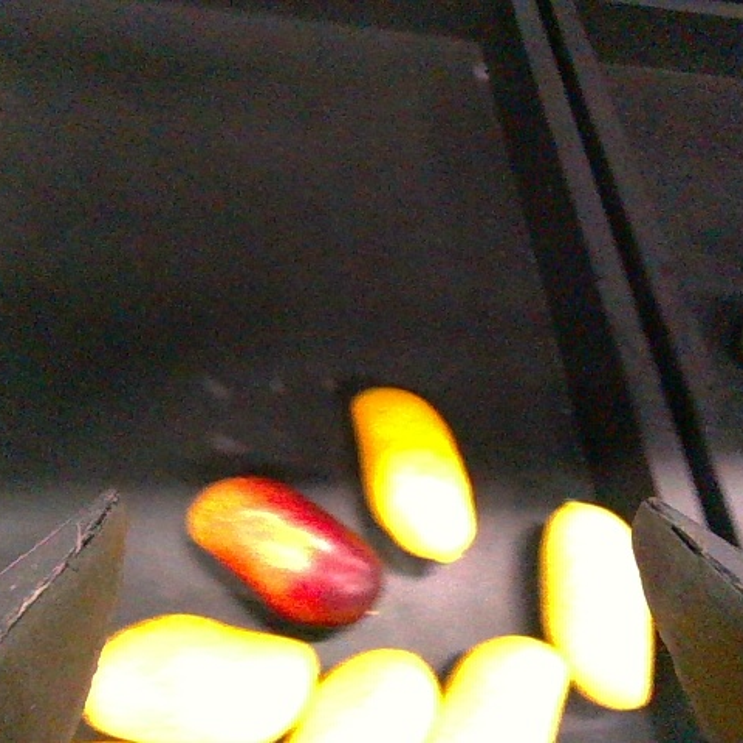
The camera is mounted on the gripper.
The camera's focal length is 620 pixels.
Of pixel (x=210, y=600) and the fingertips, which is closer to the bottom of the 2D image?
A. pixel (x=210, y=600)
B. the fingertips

A

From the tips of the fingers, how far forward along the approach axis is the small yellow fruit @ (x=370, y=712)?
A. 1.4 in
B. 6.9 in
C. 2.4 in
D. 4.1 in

D

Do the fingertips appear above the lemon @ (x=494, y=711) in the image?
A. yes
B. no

A

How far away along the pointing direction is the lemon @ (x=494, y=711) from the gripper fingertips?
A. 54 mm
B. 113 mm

B

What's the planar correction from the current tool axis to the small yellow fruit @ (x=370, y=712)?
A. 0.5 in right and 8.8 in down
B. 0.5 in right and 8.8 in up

A

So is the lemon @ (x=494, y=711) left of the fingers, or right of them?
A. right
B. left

A

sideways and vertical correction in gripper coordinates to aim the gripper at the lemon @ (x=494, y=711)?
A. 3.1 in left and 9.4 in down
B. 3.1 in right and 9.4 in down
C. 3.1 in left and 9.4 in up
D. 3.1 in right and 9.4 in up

B

